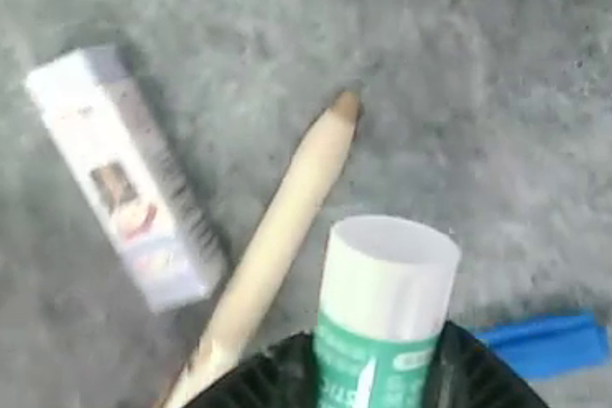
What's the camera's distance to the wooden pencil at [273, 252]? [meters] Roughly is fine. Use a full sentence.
In this image, the depth of the wooden pencil at [273, 252] is roughly 0.18 m.
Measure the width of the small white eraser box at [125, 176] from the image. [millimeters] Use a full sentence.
Width-wise, the small white eraser box at [125, 176] comes in at 21 mm.
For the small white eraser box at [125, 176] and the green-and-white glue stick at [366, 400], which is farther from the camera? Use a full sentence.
For the small white eraser box at [125, 176] versus the green-and-white glue stick at [366, 400], the deeper object is the small white eraser box.
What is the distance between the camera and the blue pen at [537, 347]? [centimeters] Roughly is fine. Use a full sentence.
The z-distance from the camera to the blue pen at [537, 347] is 18 cm.
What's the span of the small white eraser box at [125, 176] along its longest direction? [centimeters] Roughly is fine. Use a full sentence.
In real life, the small white eraser box at [125, 176] is about 6 cm long.
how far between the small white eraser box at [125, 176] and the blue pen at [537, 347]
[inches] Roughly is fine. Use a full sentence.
The distance from the small white eraser box at [125, 176] to the blue pen at [537, 347] is 4 in.
